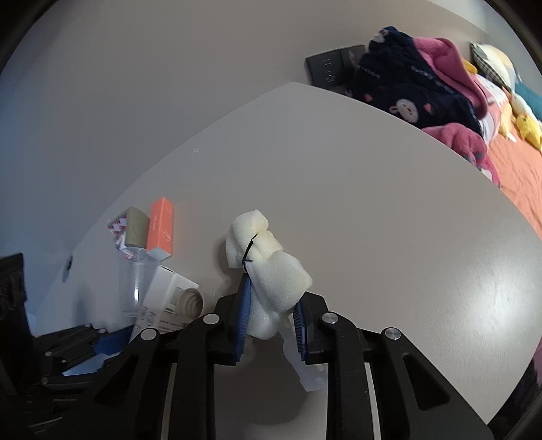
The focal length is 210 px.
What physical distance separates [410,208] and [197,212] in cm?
19.1

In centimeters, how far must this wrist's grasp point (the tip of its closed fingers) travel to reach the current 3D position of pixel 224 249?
5.8

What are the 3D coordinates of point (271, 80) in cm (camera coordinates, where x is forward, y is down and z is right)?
(29.8, -25.8, 0.0)

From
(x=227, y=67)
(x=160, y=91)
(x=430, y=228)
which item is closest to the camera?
(x=430, y=228)

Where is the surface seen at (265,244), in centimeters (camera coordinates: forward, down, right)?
(11.7, 0.9, -0.3)

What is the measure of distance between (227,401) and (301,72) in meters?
0.466

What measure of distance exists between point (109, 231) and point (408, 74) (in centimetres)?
54.6

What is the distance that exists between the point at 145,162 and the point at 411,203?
36.7cm

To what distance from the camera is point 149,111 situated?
23.8cm

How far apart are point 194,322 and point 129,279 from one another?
0.168m

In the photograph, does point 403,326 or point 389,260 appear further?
point 389,260

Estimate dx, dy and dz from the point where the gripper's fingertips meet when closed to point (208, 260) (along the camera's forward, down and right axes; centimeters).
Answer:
(3.6, -0.9, -5.3)

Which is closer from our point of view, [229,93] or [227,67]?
[227,67]

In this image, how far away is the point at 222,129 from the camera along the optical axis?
279 mm

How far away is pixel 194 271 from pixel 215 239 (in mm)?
33

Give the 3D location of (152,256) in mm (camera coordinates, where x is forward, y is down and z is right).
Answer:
(173, 27, -112)

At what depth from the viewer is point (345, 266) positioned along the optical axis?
0.129 metres

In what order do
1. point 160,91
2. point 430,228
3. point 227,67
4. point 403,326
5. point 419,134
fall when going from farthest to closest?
point 227,67
point 160,91
point 419,134
point 430,228
point 403,326

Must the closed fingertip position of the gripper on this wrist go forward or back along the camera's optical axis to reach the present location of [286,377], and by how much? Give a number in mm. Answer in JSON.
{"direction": "back", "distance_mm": 26}

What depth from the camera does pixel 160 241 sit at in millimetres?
173

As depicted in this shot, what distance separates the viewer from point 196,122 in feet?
0.961

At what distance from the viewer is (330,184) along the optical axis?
166 mm

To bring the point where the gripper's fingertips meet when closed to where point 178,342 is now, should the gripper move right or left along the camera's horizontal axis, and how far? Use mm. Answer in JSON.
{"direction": "left", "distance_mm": 38}

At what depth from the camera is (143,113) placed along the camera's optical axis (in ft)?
0.770

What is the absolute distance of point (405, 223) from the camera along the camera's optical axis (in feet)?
0.420

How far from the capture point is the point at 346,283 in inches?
4.84
